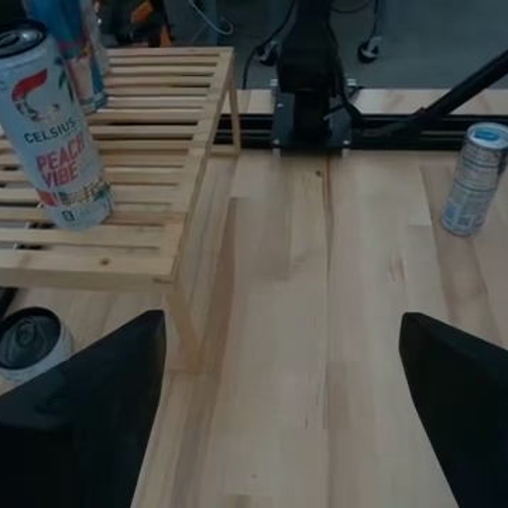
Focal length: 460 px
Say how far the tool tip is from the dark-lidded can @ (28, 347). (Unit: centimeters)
Roughly 29cm.
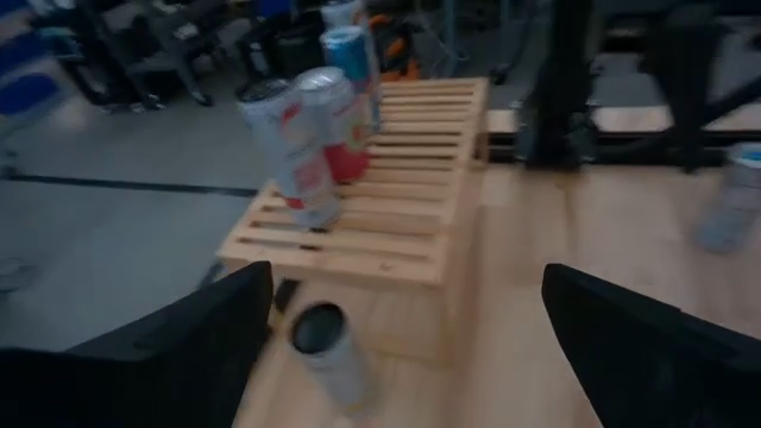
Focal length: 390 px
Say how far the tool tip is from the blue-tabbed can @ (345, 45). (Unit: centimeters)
Roughly 41cm.
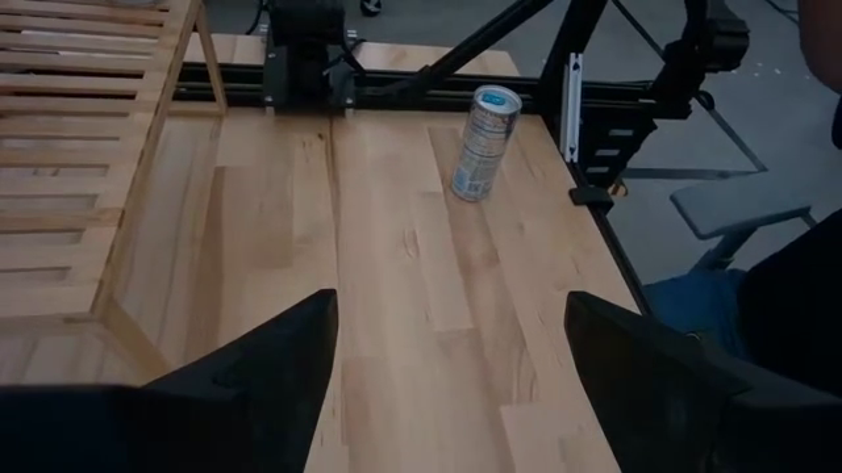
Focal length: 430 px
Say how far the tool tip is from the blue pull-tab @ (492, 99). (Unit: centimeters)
Roughly 39cm.
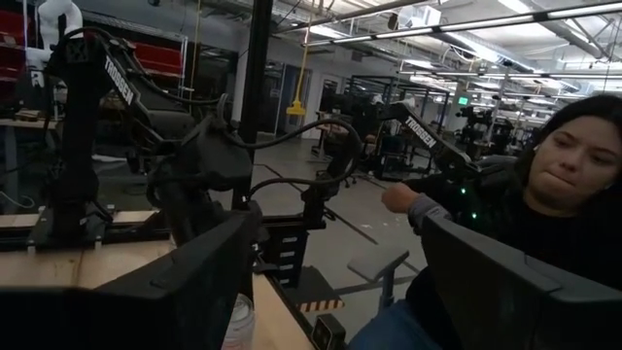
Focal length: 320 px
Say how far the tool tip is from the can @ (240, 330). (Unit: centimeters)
Roughly 30cm.
